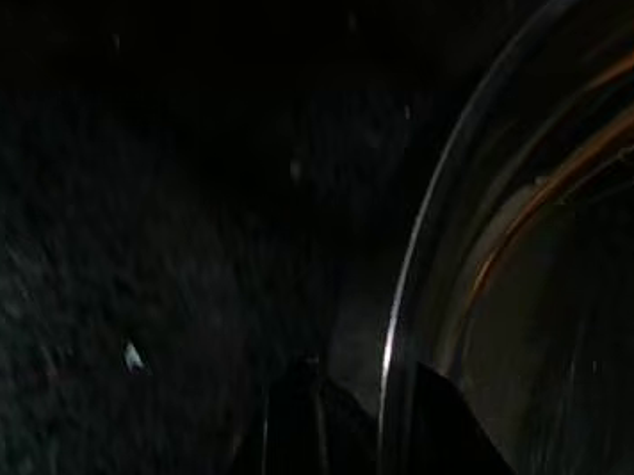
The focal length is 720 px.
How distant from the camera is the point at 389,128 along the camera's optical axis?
0.199 m

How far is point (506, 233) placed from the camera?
12.1cm

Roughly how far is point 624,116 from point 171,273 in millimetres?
99

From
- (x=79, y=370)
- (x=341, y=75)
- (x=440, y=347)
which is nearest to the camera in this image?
(x=440, y=347)

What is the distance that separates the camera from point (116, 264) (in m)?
0.163

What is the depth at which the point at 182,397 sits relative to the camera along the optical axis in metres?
0.154

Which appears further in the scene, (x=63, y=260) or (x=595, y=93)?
(x=63, y=260)

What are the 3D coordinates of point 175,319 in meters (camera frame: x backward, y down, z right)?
(-0.161, 0.018, -0.032)

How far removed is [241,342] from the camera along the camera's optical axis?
162mm

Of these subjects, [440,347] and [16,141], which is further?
[16,141]

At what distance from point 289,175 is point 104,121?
0.156ft

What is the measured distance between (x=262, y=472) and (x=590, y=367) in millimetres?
78

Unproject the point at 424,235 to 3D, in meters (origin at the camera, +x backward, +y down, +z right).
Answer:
(-0.088, 0.000, 0.013)

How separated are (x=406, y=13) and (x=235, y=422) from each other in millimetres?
133

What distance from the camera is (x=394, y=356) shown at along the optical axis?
0.285 feet

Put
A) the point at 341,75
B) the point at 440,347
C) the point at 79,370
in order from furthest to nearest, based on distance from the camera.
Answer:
the point at 341,75 → the point at 79,370 → the point at 440,347

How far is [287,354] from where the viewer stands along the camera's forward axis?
0.163 m

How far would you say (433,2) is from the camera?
0.223 meters

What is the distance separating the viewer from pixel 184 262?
0.548 feet

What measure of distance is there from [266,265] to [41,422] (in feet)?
0.201

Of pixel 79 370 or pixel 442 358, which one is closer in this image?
pixel 442 358

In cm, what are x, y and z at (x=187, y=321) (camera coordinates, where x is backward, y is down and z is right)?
(-16.1, 1.9, -2.9)
